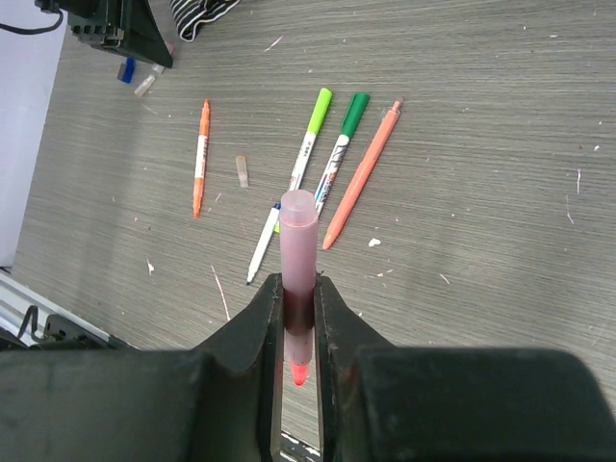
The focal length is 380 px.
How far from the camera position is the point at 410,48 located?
32.8 cm

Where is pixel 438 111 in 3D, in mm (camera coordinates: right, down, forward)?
(112, -103, 312)

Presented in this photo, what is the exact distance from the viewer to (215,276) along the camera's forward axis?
0.407m

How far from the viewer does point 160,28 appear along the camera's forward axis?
492 millimetres

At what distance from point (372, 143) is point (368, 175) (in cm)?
2.7

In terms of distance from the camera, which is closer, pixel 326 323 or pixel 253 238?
pixel 326 323

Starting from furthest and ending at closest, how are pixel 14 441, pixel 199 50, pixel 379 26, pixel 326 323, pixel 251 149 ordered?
pixel 199 50 > pixel 251 149 > pixel 379 26 > pixel 326 323 > pixel 14 441

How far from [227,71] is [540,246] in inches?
14.09

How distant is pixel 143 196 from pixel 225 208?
0.135 meters

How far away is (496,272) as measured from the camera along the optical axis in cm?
28.0

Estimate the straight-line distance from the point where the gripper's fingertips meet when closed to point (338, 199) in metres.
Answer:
0.207

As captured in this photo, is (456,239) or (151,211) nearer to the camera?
(456,239)

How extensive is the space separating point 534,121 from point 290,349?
25.4cm

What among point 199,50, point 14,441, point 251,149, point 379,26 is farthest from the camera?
point 199,50

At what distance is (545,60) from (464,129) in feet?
0.236

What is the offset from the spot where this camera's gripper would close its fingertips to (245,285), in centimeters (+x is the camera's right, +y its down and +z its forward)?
(-5.6, 3.3, 23.7)

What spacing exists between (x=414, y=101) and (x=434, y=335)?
0.195 m

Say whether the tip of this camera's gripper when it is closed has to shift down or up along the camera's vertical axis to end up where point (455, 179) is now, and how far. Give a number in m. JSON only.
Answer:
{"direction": "up", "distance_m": 0.062}

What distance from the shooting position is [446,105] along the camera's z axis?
1.014 feet

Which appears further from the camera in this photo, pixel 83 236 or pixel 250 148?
pixel 83 236

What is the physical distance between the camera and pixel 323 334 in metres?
0.087

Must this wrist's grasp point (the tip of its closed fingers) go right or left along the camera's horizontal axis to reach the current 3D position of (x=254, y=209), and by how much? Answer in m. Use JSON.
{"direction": "left", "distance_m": 0.048}

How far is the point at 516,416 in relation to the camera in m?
0.030

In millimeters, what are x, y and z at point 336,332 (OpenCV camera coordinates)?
(8, 22, 87)

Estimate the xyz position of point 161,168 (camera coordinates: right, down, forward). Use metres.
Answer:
(-0.174, -0.082, 0.464)

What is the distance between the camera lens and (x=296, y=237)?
0.110 meters

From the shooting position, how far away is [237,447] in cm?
6.0
